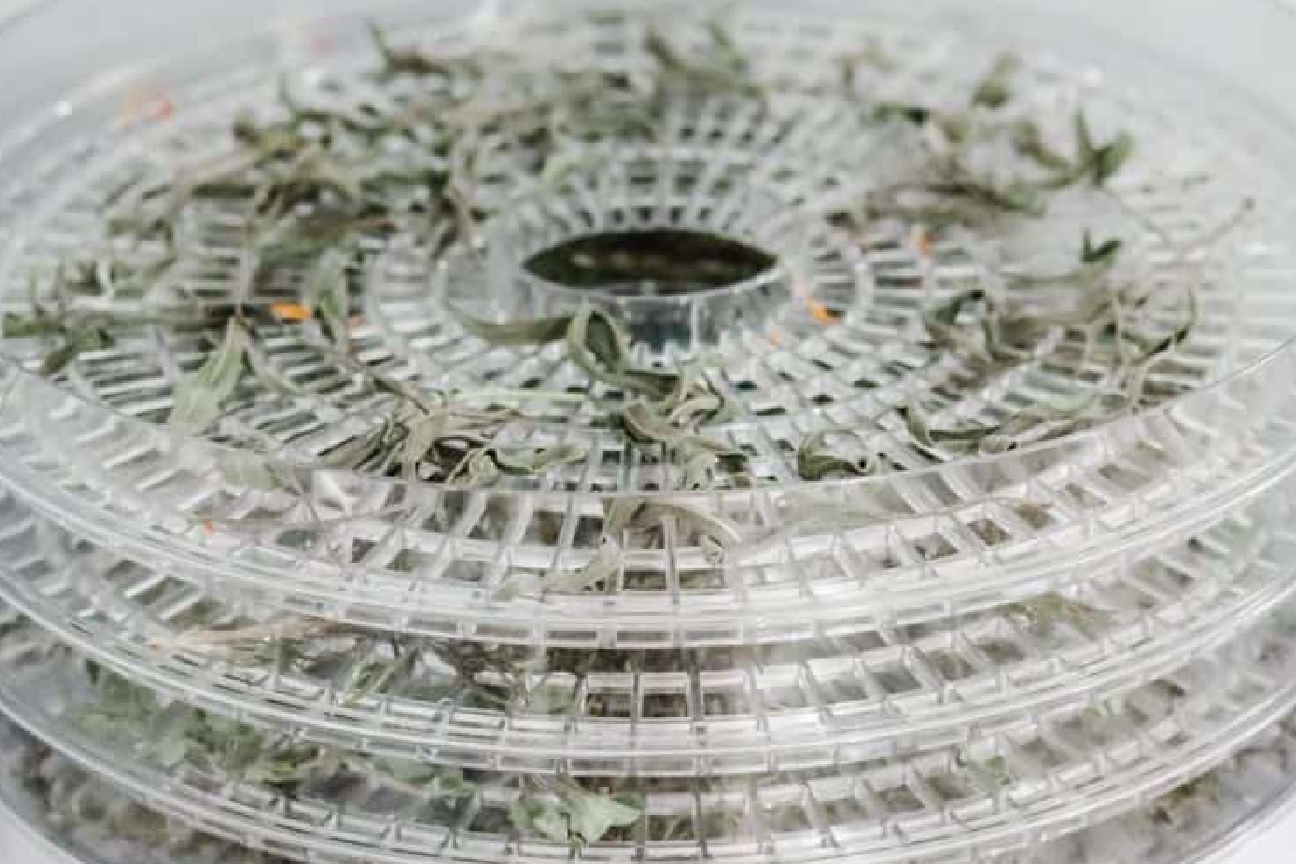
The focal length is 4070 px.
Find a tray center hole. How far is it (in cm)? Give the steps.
Position in the image: (651, 263)
Edges: (525, 263), (777, 261)
Span in pixels = √((777 - 525)² + (263 - 261)²) = 252 px
Real span ≈ 5.9 cm
Distance = focal length × real span / span in pixels = 4070 × 5.9 / 252 = 95.3 cm
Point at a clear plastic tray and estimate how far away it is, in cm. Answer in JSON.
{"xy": [641, 684], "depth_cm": 83.2}
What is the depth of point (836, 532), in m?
0.814
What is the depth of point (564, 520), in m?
0.825
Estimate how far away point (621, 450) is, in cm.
84.8
